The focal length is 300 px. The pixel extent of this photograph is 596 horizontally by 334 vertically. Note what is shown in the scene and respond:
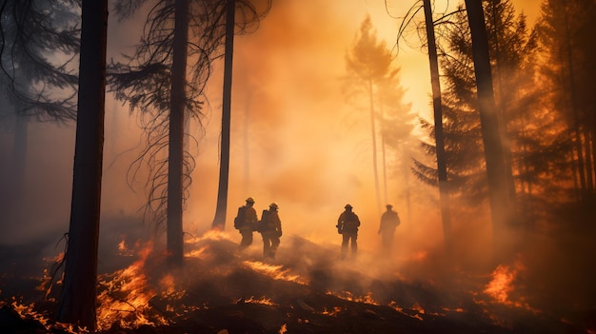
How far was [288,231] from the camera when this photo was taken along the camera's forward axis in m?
22.1

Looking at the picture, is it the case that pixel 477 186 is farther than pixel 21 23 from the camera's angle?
Yes

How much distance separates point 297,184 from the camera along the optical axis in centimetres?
3222

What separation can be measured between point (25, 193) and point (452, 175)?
28.4 metres

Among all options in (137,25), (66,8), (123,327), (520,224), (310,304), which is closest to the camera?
(123,327)

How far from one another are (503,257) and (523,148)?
8493 mm

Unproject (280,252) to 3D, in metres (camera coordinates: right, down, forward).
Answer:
(-0.71, 3.43, 12.16)

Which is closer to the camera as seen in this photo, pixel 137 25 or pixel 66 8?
pixel 137 25

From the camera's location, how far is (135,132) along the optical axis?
112 ft

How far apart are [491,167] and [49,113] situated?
1675 cm

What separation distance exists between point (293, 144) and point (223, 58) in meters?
20.8

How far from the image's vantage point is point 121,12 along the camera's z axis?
10.3 meters

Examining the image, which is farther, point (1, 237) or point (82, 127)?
point (1, 237)

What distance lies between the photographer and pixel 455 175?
52.4ft

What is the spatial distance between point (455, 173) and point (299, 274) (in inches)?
427

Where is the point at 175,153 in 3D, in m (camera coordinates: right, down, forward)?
(-3.75, -0.41, 9.30)

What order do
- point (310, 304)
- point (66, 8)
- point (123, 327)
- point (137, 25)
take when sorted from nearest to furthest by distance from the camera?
point (123, 327), point (310, 304), point (137, 25), point (66, 8)

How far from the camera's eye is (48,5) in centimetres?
1884

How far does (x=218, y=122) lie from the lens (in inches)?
1380

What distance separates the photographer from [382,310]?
23.3ft

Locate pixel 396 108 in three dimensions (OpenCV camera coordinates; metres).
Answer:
(8.95, -5.27, 27.55)

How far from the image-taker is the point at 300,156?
34625 millimetres

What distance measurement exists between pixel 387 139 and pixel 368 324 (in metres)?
23.5
